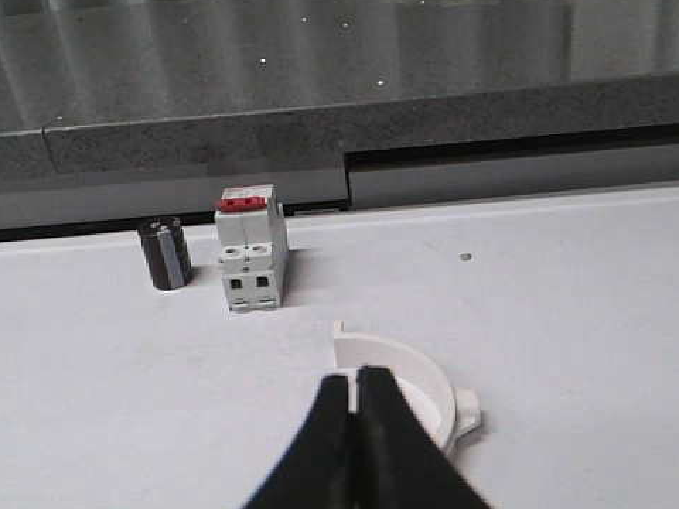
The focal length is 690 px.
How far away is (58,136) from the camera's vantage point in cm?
54.1

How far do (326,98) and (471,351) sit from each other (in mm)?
240

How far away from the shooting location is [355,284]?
483 millimetres

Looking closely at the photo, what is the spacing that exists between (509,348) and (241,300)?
6.97 inches

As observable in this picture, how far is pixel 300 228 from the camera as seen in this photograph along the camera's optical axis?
565mm

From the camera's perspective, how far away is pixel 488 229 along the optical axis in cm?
52.8

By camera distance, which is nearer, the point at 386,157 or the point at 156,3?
the point at 386,157

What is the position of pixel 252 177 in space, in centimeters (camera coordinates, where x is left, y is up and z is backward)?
(7.1, 6.3, -57.0)

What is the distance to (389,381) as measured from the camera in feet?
0.350

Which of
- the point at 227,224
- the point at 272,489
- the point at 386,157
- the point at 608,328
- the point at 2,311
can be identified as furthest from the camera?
the point at 386,157

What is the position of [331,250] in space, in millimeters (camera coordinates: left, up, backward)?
(6, 3, -528)

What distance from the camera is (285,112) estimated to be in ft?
1.730

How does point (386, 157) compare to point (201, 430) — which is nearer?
point (201, 430)

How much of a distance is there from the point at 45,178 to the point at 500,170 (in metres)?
0.370

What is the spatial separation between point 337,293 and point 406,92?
0.560 feet

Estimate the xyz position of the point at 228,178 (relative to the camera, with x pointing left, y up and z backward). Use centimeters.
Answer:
(9.1, 6.2, -57.1)

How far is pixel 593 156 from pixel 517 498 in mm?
328

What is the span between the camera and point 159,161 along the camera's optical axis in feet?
1.800

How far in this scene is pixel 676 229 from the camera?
498mm

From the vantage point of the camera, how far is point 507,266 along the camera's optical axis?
48.0 cm

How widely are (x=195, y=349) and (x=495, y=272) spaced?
206 mm

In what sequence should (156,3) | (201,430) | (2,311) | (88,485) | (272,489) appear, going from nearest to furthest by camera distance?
(272,489)
(88,485)
(201,430)
(2,311)
(156,3)

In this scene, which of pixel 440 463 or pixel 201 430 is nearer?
pixel 440 463
